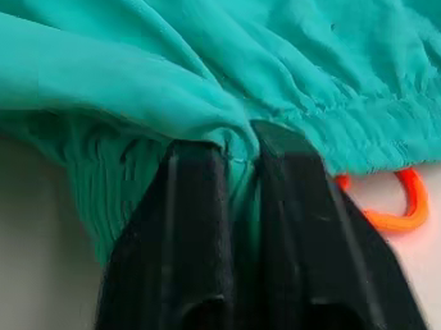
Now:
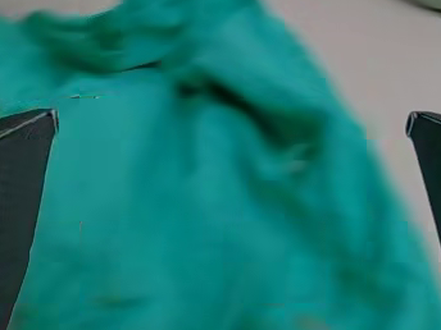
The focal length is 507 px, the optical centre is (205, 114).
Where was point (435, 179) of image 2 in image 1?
on the gripper
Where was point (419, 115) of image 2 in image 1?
on the gripper
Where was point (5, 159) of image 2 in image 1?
on the gripper
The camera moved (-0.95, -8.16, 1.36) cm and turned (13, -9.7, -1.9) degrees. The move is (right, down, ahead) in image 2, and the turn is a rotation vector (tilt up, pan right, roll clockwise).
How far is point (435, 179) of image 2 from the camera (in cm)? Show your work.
Same point in image 1: it moves with the camera, so can't triangulate
Depth ≈ 9.2 cm
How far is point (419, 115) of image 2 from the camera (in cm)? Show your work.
Same point in image 1: it moves with the camera, so can't triangulate
Depth ≈ 9.9 cm
